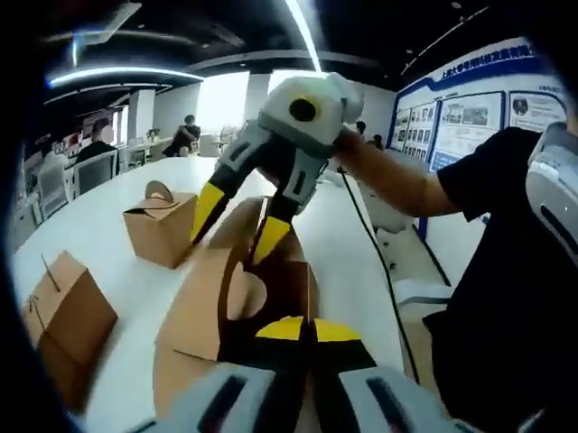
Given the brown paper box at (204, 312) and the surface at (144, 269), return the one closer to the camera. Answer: The brown paper box at (204, 312) and the surface at (144, 269) differ in depth, and the closer of them is the brown paper box at (204, 312).
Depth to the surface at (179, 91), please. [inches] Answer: The range from the camera to the surface at (179, 91) is 126.1 in.
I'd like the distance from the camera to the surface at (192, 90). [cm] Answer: Seen from the camera, the surface at (192, 90) lies at a depth of 325.8 cm.
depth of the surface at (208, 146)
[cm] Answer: The distance from the camera to the surface at (208, 146) is 372.0 cm.
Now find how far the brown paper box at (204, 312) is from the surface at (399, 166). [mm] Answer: The Euclidean distance from the surface at (399, 166) to the brown paper box at (204, 312) measures 349 mm.
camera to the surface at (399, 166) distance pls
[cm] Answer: The camera sees the surface at (399, 166) at a depth of 29.6 cm.
